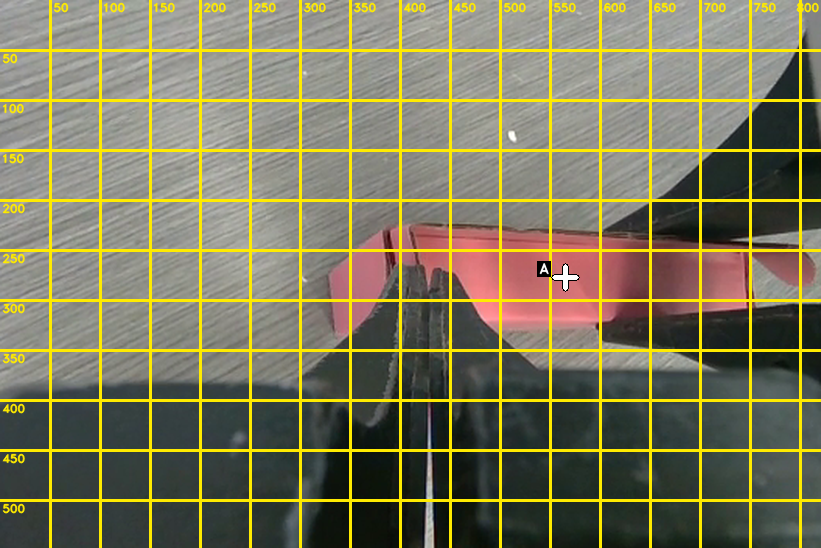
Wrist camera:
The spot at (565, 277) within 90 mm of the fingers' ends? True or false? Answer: True
